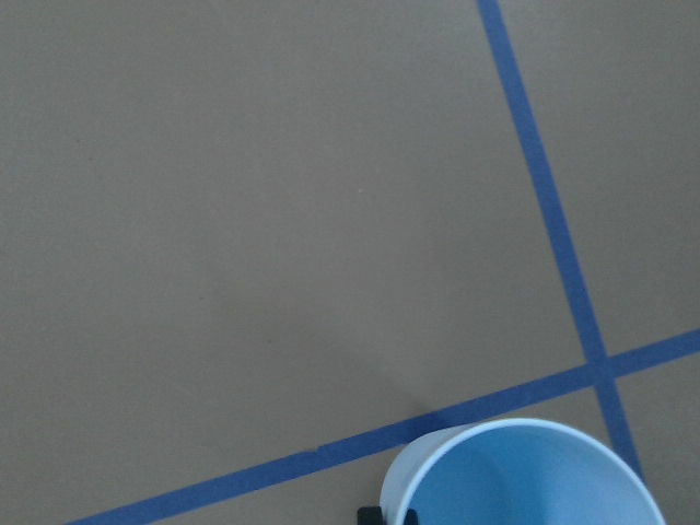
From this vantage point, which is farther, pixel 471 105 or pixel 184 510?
pixel 471 105

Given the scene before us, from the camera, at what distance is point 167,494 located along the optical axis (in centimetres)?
23.4

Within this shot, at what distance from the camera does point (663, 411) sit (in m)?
0.25

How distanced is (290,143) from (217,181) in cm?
4.0

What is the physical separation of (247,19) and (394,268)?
14.4 centimetres

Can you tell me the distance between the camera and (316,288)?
245 mm

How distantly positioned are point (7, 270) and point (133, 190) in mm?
70

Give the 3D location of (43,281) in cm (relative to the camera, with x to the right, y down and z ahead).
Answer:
(-14.5, 0.8, 23.9)

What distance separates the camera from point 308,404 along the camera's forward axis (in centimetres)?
24.1

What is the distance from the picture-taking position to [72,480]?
233 mm

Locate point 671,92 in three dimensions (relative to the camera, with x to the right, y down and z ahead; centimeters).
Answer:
(16.6, -8.9, 26.1)

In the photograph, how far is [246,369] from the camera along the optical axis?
0.790ft

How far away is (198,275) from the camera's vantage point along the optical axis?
243 millimetres

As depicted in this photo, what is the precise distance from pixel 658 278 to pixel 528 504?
0.13m

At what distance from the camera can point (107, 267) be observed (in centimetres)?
24.1

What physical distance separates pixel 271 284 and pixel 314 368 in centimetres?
4.5

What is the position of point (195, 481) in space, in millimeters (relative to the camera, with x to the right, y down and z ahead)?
(-72, 101, 236)

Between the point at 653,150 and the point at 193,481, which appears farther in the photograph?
the point at 653,150

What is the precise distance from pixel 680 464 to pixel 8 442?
0.32 m

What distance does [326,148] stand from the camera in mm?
250
